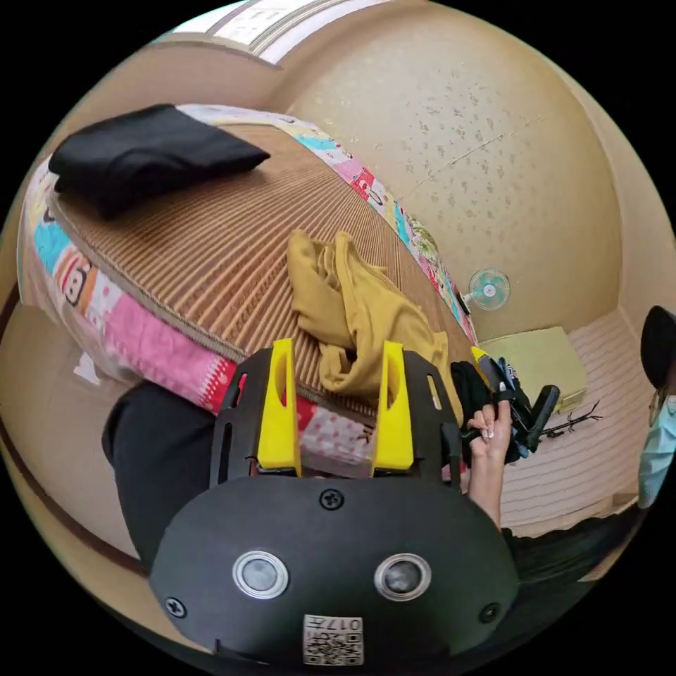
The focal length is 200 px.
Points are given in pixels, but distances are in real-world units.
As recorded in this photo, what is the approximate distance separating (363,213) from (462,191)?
3.595ft

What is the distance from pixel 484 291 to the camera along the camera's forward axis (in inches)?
48.66

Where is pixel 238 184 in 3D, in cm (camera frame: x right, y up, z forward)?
(-16.1, 25.0, 22.3)

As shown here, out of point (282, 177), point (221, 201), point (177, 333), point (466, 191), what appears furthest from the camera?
point (466, 191)

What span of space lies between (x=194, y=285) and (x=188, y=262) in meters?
0.028

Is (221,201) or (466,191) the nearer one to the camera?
(221,201)

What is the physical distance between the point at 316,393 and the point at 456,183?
1.593 meters

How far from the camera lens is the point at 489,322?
169.3 cm

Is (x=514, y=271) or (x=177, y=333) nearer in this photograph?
(x=177, y=333)

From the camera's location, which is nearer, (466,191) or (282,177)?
(282,177)

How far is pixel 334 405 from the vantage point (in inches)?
8.06

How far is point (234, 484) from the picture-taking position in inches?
1.83

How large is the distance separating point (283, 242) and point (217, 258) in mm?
103

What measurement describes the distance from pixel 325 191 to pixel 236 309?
44.0 cm

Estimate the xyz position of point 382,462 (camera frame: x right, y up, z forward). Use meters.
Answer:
(0.015, -0.042, 0.063)

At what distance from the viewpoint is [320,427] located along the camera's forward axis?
0.187 metres

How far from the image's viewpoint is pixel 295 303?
0.676ft

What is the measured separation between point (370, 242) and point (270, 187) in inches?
11.19

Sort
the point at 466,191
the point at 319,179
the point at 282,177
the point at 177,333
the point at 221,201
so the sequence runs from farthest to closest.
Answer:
1. the point at 466,191
2. the point at 319,179
3. the point at 282,177
4. the point at 221,201
5. the point at 177,333

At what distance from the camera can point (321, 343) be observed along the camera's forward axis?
8.62 inches

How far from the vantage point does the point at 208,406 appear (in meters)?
0.143

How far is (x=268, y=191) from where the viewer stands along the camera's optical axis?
267 mm

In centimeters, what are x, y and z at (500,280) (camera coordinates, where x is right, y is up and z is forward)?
(116.1, 47.7, 113.8)
